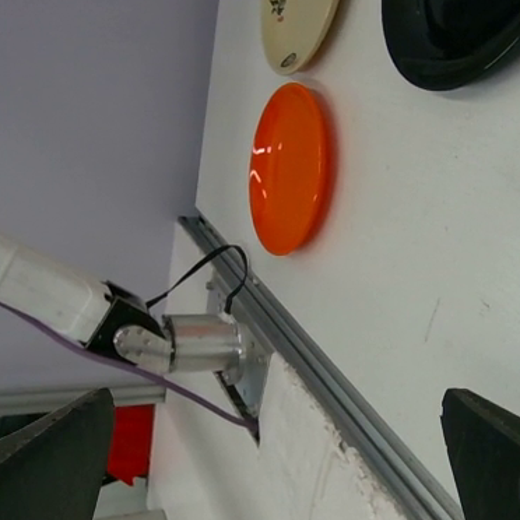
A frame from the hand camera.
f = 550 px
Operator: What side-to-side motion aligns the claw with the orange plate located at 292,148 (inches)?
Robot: Approximately 0.6 inches right.
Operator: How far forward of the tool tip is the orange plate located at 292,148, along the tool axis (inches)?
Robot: Something like 14.1 inches.
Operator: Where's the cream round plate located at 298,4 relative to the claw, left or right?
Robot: Pretty sure it's right.
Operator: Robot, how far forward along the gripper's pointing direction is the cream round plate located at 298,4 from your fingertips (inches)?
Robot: 17.4 inches in the pointing direction.
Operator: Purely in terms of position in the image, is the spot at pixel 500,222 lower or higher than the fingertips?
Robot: The spot at pixel 500,222 is higher in the image.
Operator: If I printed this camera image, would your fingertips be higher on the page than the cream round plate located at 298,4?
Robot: No.
